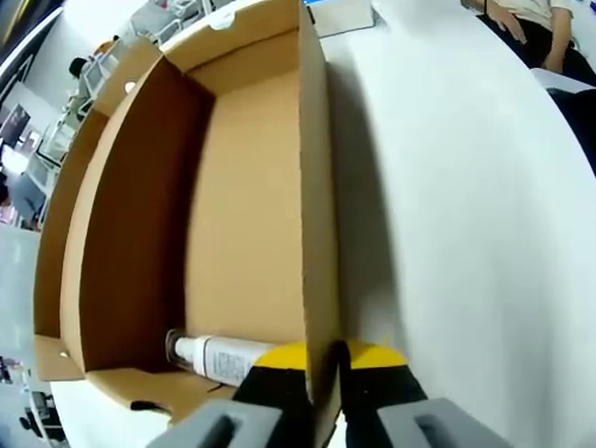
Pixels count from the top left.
what is distance of the spot at column 137, row 304 to the camera

Roughly 6.1in.

The spot at column 234, row 145 — depth?

Roughly 8.5in.

Depth reading at the spot at column 471, row 60?

Roughly 6.6in.

Can you tell if the spot at column 501, row 370 is more than 7.9in away from the camera? Reply YES or NO.

NO.

Say how far the spot at column 522, row 181 is from the spot at column 137, row 304.

Roughly 11.8in.

The spot at column 281, row 296 closer than 2.9in to the lens? Reply YES or NO.

NO.

Could you estimate how far the spot at column 508, row 233 is from the camera?

Roughly 4.8in.

